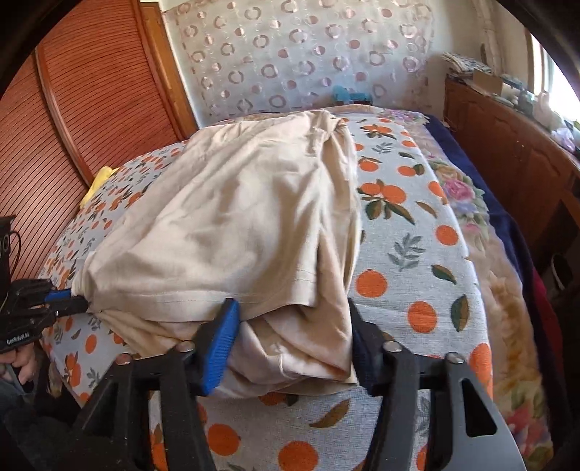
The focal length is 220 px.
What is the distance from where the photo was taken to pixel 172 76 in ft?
4.825

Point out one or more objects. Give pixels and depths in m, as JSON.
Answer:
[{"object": "stitched hem", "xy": [218, 295], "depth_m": 0.108}]

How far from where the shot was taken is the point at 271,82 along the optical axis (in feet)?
5.261

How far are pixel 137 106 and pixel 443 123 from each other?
7.377 ft

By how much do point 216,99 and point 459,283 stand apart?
7.735ft

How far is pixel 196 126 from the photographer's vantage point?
2012 mm

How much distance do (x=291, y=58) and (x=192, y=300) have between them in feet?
6.810

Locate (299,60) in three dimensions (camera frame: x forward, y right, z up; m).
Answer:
(1.408, 0.096, 1.573)

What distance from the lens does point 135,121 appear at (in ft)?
2.690

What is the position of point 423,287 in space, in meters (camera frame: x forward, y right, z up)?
(0.132, 0.094, -0.028)

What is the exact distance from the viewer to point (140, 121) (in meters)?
0.855

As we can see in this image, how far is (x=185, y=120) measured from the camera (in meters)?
1.856

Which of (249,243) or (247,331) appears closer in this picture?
(247,331)

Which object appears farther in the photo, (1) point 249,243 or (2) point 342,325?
(1) point 249,243

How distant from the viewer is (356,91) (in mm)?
1535

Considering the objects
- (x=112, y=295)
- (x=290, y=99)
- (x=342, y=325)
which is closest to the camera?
(x=342, y=325)

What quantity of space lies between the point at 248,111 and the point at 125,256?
2184mm

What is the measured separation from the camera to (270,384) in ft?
0.303
